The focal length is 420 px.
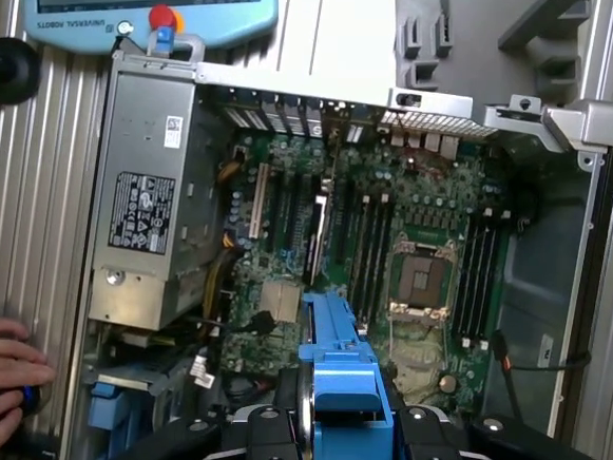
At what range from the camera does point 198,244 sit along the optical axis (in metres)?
0.417

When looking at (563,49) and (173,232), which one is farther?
(563,49)

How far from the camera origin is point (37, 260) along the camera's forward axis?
1.744ft

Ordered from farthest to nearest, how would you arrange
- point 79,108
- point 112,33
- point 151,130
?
point 79,108 → point 112,33 → point 151,130

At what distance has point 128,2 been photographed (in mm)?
470

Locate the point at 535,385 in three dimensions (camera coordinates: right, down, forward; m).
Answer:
(0.200, 0.136, 0.363)

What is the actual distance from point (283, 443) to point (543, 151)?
354 millimetres

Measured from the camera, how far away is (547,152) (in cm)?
34.8

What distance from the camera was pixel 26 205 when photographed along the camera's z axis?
0.530 metres

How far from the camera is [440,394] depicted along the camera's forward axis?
0.484 m

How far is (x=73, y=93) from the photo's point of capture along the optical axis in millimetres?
521

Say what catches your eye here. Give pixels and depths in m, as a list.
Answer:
- teach pendant (157, 1): 0.469 m

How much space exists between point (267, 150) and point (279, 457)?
16.84 inches

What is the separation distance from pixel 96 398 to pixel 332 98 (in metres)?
0.327

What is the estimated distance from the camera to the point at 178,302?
392 mm

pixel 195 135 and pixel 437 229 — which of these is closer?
pixel 195 135

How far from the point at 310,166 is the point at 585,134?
26.8 centimetres

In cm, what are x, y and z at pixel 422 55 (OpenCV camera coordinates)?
(13.6, -20.5, 48.4)
